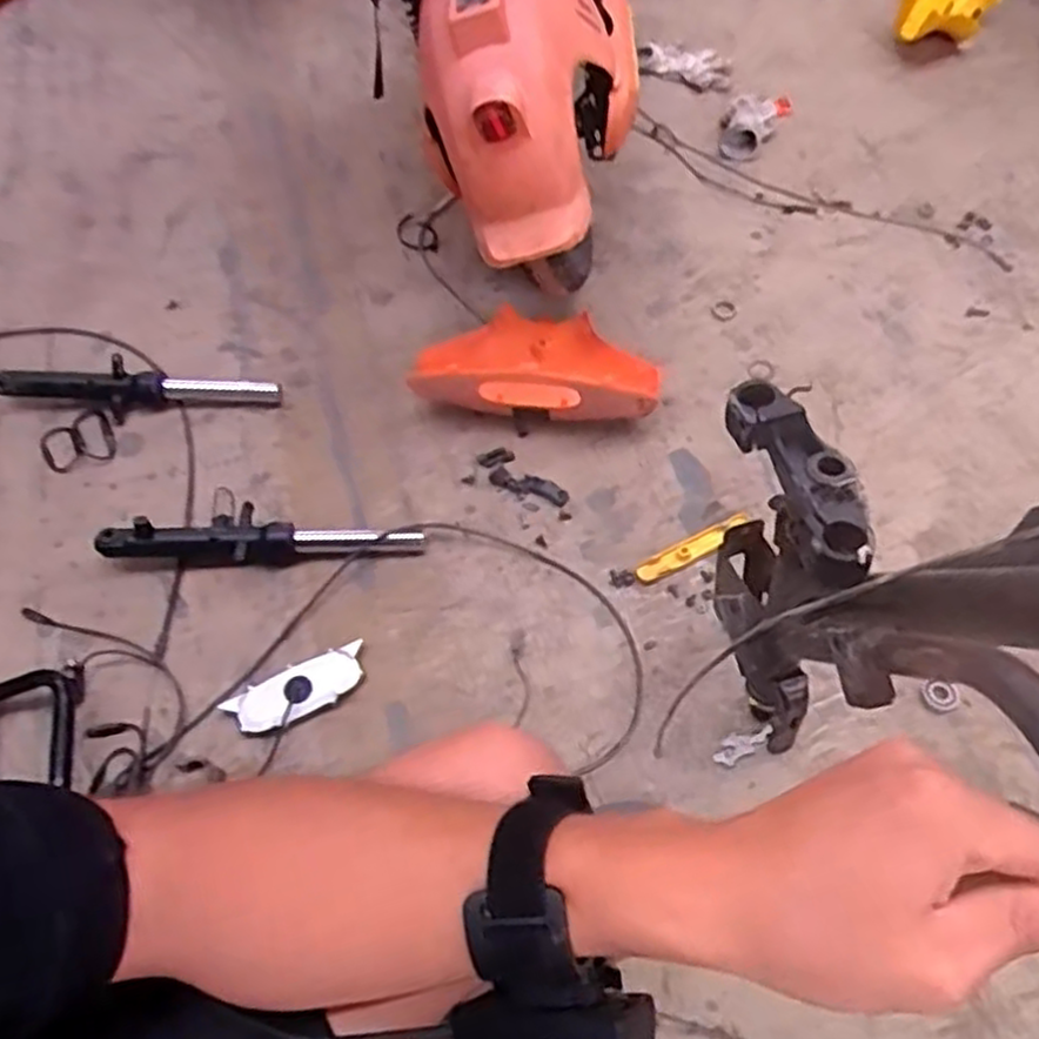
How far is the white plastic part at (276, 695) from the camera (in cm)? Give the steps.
Edges: (217, 708), (362, 647)
Real size ≈ 16.4 cm
Apparent size = sqrt((362 - 217)^2 + (708 - 647)^2) = 157 px
Focal length ≈ 850 px
Distance = focal length * real size / apparent size = 850 * 16.4 / 157 = 88.8 cm
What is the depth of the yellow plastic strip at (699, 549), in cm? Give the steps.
Edges: (635, 578), (750, 520)
Real size ≈ 14.9 cm
Apparent size = sqrt((750 - 635)^2 + (578 - 520)^2) = 129 px
Distance = focal length * real size / apparent size = 850 * 14.9 / 129 = 98.2 cm
